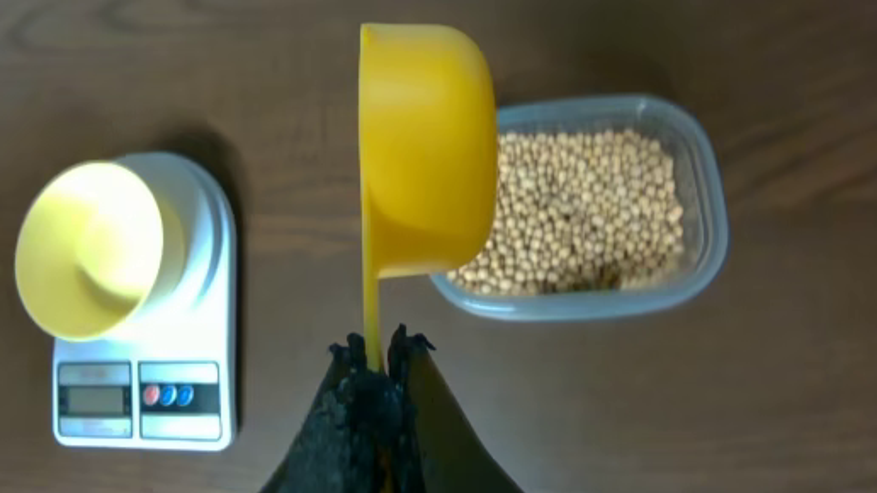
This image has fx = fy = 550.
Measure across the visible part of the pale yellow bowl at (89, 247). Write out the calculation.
Real size: about 12.0 cm
Opposite edges: (49, 332), (130, 170)
Size in pixels = sqrt((130 - 49)^2 + (332 - 170)^2) = 181 px
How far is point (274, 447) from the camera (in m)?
0.388
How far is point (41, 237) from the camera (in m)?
0.391
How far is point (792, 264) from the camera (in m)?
0.330
